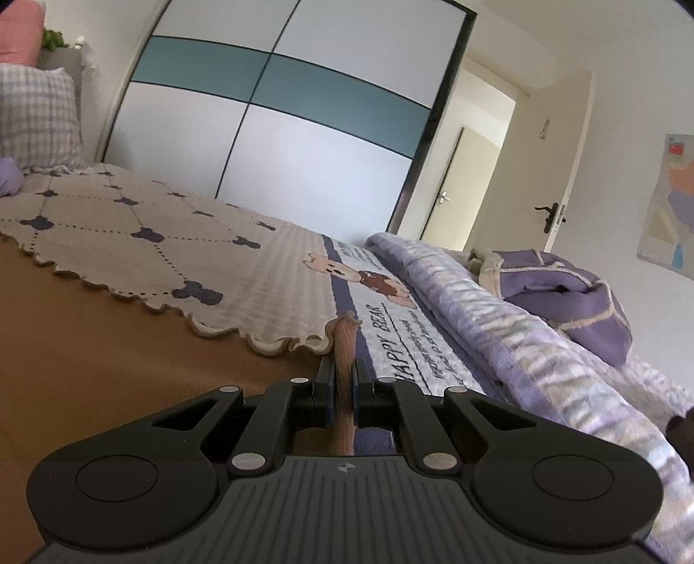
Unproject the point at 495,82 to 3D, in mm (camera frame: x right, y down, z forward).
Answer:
(1201, -1699, 2022)

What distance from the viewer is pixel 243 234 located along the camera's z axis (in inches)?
26.56

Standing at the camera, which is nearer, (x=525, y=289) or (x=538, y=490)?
(x=538, y=490)

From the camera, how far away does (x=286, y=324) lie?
35.7cm

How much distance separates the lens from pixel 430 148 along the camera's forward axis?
4.937 ft

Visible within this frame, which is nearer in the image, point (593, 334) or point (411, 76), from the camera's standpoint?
point (593, 334)

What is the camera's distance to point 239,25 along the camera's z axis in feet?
3.920

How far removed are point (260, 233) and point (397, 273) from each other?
1.192ft

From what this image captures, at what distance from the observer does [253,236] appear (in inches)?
27.16

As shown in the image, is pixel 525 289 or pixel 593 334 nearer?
pixel 593 334

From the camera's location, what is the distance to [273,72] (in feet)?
4.292

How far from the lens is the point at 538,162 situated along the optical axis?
5.540 ft

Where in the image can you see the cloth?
(109, 347)

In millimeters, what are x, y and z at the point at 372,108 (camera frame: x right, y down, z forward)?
(128, -907, 1413)

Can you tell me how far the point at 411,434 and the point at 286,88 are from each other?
1670 mm

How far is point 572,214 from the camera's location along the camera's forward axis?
1429mm

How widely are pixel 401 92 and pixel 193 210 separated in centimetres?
122.7

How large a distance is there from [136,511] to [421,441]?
0.190ft
